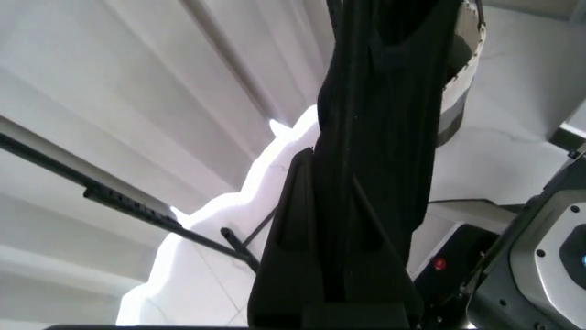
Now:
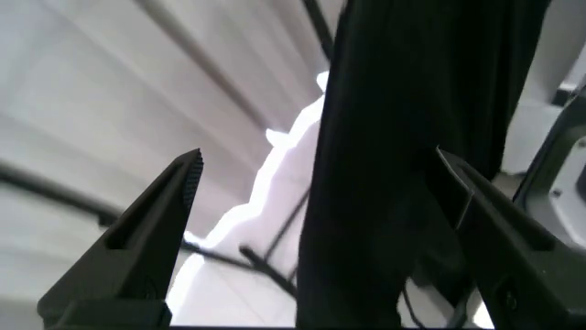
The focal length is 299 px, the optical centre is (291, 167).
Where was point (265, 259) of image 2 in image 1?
[244, 247]
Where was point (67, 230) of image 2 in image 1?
[53, 188]
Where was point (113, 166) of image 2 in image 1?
[110, 132]
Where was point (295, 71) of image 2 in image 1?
[309, 67]
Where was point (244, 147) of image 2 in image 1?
[245, 133]
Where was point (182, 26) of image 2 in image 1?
[203, 1]
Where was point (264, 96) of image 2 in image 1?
[273, 86]
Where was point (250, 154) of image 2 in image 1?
[250, 142]
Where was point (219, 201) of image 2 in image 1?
[209, 184]
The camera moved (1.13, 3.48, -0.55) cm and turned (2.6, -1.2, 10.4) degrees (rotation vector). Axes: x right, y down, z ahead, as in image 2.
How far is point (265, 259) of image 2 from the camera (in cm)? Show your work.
In image 1: (244, 247)
Lens distortion: small
With the camera's turn undone = (244, 247) rotated by (-2.6, 1.2, -10.4) degrees = (266, 268)
Parallax in y = 268 - 259 = 9 px, too small to triangulate
Depth by eye ~ 116.4 cm
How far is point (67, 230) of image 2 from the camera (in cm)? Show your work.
In image 1: (53, 188)
Lens distortion: small
With the camera's turn undone = (53, 188) rotated by (-2.6, 1.2, -10.4) degrees = (70, 243)
Parallax in y = 243 - 230 = 13 px
Pixels from centre = 243 - 167 = 76 px
Depth = (focal length * move down - pixels from centre * move ahead) / parallax = (299 * 3.48 - 76 * (-0.55)) / 13 = (1040.52 - (-41.8)) / 13 = 1082.32 / 13 = 83.3 cm
